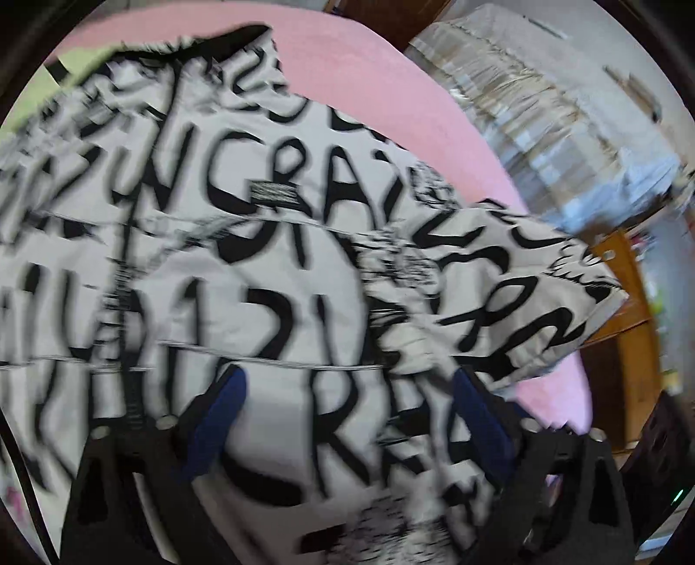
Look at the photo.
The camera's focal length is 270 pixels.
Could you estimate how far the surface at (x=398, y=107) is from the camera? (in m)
The depth of the surface at (x=398, y=107) is 0.316 m.
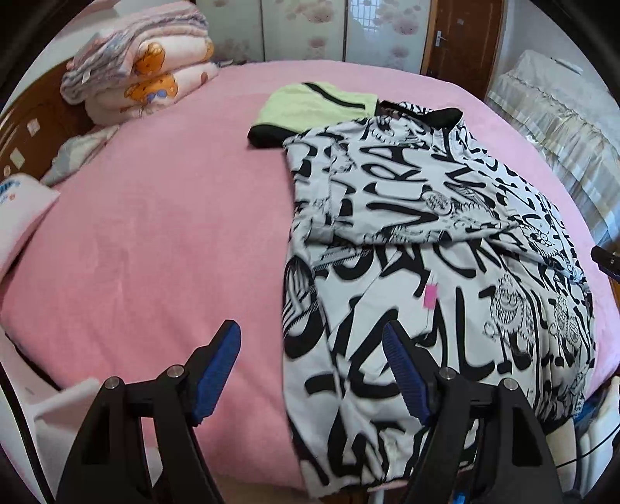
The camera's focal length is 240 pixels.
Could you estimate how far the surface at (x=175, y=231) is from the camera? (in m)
The depth of the surface at (x=175, y=231) is 0.320 m.
